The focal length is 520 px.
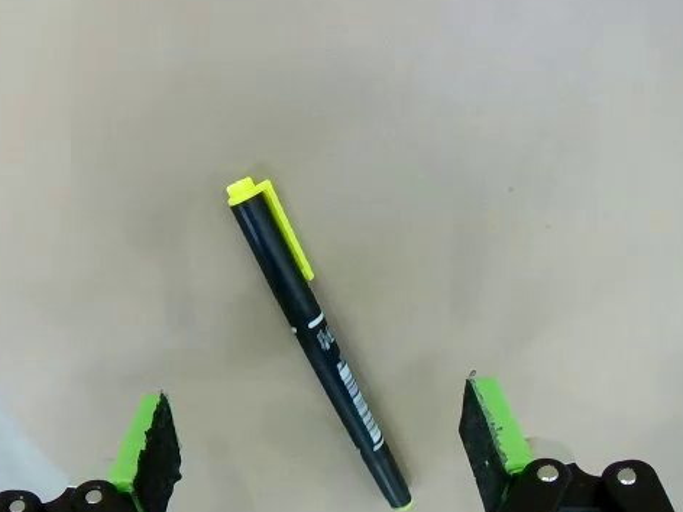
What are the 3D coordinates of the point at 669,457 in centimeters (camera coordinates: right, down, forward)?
(15.1, 9.2, 19.4)

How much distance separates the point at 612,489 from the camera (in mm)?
89

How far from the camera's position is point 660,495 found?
3.30 inches

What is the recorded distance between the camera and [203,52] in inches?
5.63

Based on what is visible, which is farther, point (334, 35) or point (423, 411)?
point (423, 411)

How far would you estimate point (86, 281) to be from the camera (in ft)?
0.526

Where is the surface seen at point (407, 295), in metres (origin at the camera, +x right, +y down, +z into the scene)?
(0.021, 0.013, 0.166)

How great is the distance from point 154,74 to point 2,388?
0.445 ft

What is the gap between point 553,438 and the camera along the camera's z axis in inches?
7.26

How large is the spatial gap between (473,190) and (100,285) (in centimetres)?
12.4

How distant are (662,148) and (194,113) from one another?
0.156m

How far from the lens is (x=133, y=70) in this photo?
143 mm

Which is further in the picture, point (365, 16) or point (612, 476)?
point (365, 16)

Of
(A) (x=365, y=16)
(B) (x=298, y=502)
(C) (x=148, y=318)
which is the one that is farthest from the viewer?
(B) (x=298, y=502)

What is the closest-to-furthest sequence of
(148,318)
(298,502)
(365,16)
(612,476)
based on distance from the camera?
(612,476), (365,16), (148,318), (298,502)

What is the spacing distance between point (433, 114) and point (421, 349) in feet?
0.247

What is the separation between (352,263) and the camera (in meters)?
0.162

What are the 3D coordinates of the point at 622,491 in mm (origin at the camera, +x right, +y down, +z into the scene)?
(57, 47, 87)

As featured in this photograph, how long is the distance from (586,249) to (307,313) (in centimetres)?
9.5

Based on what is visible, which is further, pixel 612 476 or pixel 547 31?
pixel 547 31

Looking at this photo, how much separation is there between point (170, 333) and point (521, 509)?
4.84 inches

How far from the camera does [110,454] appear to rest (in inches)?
7.08

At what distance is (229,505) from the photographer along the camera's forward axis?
0.187 meters
